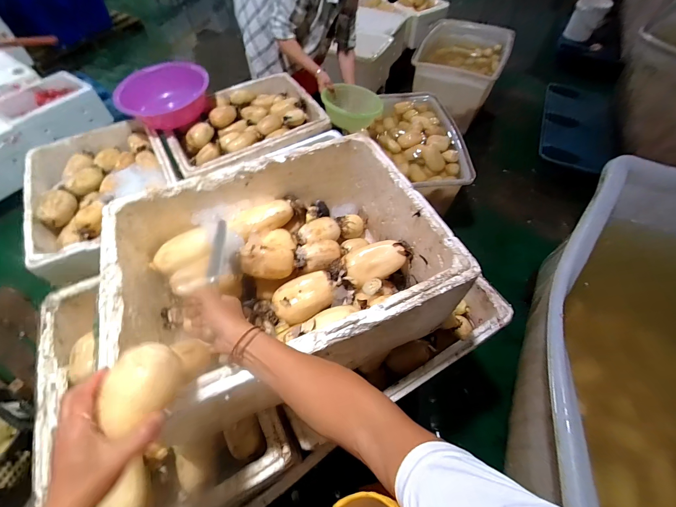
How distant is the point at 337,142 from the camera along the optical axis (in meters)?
0.680

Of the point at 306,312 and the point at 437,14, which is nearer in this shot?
the point at 306,312

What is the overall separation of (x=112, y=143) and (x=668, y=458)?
6.392 ft

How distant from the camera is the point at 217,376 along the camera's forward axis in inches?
15.63

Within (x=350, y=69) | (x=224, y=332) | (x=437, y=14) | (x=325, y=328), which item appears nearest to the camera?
(x=224, y=332)

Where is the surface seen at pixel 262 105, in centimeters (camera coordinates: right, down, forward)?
(-30.1, -59.8, 119.7)

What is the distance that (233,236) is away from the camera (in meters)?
0.614

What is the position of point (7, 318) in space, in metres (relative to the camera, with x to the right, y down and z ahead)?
(-1.459, 0.289, 1.315)

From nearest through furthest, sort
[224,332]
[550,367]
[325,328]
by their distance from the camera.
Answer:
[224,332], [325,328], [550,367]

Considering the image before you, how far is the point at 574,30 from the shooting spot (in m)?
1.945

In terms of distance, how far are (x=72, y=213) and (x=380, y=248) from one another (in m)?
1.001

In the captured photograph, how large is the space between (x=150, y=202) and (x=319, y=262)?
36.7 centimetres

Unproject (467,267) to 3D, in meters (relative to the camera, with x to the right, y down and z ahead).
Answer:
(0.213, 0.024, 0.485)

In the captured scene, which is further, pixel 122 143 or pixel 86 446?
pixel 122 143

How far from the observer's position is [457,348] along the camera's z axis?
0.675 m

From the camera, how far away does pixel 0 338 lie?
1278 millimetres

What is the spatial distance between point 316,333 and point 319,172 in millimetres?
422

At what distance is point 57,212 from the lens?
917 millimetres

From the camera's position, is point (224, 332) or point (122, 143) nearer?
point (224, 332)

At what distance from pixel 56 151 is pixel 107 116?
106.7 centimetres

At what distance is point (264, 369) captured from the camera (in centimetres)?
37.3

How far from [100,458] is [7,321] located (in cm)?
159.6

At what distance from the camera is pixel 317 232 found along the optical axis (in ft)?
2.358
